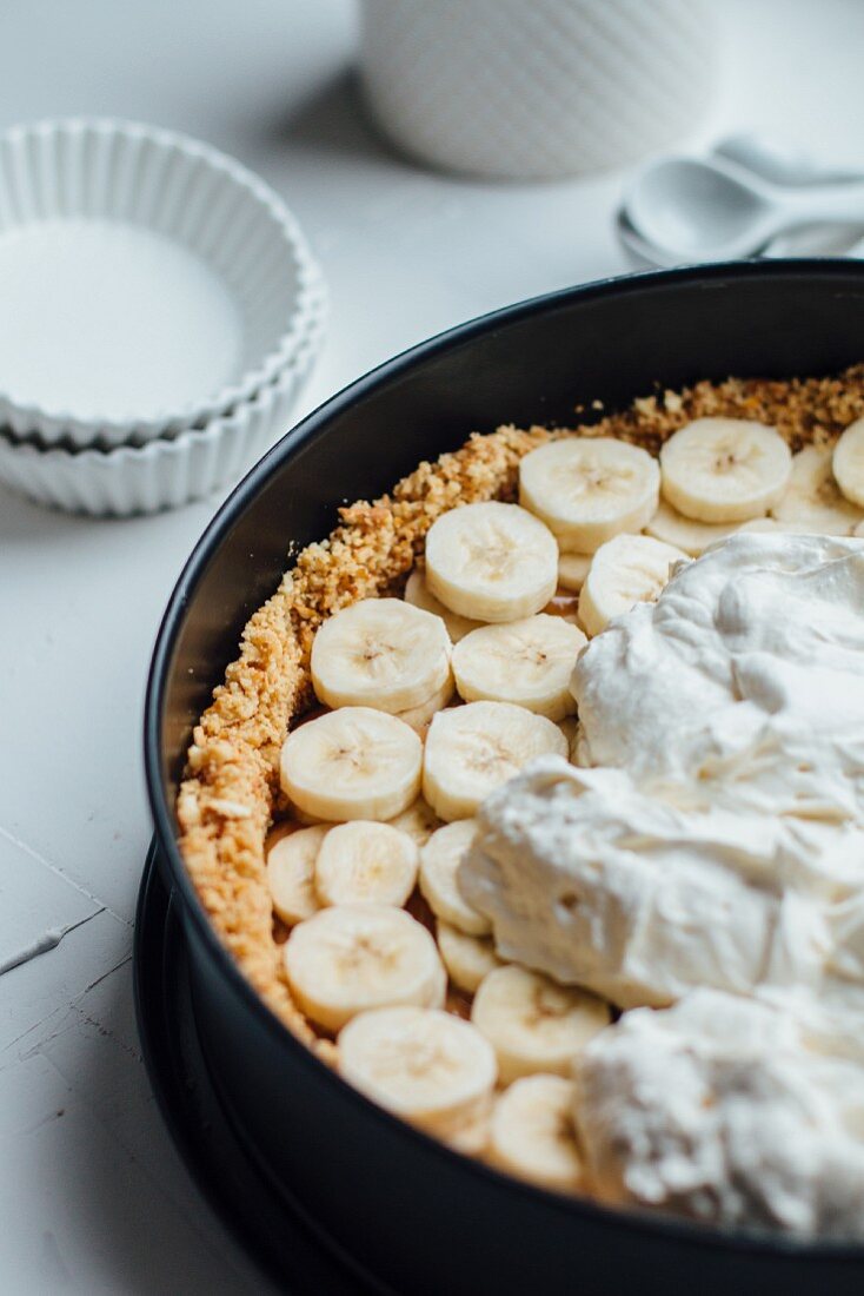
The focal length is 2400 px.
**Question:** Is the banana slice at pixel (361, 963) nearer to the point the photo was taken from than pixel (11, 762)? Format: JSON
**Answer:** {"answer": true}

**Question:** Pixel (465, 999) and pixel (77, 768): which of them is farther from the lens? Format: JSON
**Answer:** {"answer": "pixel (77, 768)"}

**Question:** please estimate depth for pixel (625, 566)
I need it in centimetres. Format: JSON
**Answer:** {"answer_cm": 56.2}

